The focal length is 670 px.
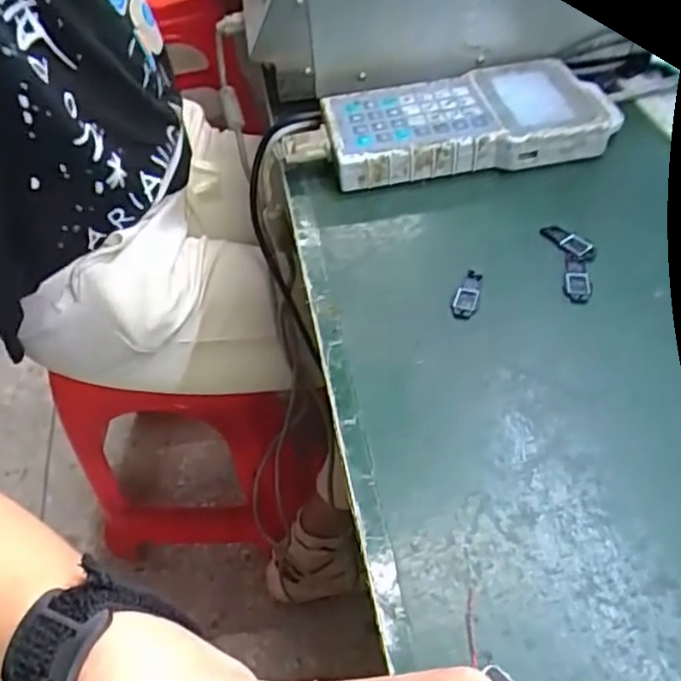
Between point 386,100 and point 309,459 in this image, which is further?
point 309,459

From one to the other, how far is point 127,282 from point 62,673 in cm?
49.3

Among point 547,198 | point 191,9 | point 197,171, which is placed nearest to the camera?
point 547,198

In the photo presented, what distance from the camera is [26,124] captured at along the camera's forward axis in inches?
20.44

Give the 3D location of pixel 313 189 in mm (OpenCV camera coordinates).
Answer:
(-21, -115, 511)

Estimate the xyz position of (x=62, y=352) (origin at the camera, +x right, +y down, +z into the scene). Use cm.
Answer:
(-28.5, 1.3, 68.4)

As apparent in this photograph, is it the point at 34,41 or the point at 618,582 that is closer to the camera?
the point at 618,582

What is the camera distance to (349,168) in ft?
1.589

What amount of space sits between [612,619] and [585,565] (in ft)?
0.081

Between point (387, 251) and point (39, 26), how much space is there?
1.100ft

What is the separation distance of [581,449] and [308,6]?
14.78 inches

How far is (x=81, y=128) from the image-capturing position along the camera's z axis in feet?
1.828

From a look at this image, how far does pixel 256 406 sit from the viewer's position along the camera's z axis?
0.778 meters

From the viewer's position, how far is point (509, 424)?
0.360m

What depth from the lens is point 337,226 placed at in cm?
47.8

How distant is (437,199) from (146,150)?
12.85 inches

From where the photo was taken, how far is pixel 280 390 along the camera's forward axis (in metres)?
0.754

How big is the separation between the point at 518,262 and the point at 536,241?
2.4cm

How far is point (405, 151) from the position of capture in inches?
18.89

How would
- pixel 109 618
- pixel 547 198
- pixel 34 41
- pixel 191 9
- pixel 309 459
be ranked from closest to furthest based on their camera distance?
pixel 109 618 < pixel 547 198 < pixel 34 41 < pixel 309 459 < pixel 191 9

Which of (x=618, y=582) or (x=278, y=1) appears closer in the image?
(x=618, y=582)

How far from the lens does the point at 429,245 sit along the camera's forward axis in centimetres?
45.6

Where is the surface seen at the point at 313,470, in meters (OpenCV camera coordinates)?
(-0.036, 0.173, 0.888)
